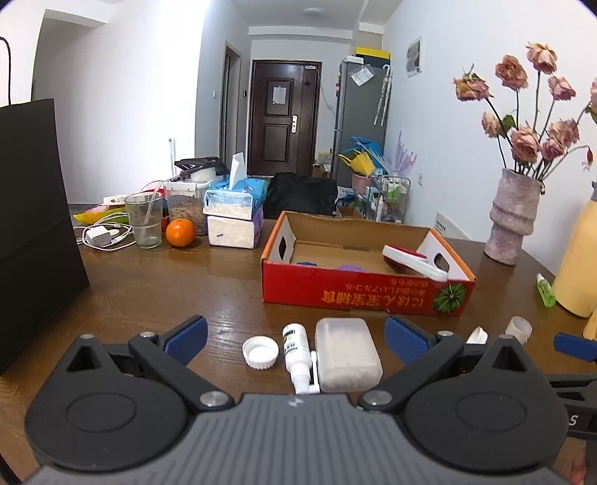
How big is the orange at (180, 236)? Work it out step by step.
Physical size ≈ 5.9 cm
Edge pixels: (180, 218), (180, 247)
Apparent size = 247 − 218 = 29 px
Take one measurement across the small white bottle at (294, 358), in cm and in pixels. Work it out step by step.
Physical size ≈ 2.8 cm
Edge pixels: (285, 360), (311, 356)
Apparent size = √((311 − 285)² + (360 − 356)²) = 26 px
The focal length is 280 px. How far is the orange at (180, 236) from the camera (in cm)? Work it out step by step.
Depth = focal length × physical size / apparent size = 280 × 5.9 / 29 = 57.0 cm
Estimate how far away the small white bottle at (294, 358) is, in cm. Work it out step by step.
Depth = focal length × physical size / apparent size = 280 × 2.8 / 26 = 30.2 cm
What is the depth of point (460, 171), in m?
1.302
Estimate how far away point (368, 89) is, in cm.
264.3
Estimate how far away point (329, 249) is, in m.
0.595
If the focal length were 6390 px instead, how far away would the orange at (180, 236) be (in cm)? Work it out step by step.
Depth = focal length × physical size / apparent size = 6390 × 5.9 / 29 = 1300.0 cm
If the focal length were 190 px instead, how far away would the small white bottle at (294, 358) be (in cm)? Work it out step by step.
Depth = focal length × physical size / apparent size = 190 × 2.8 / 26 = 20.5 cm
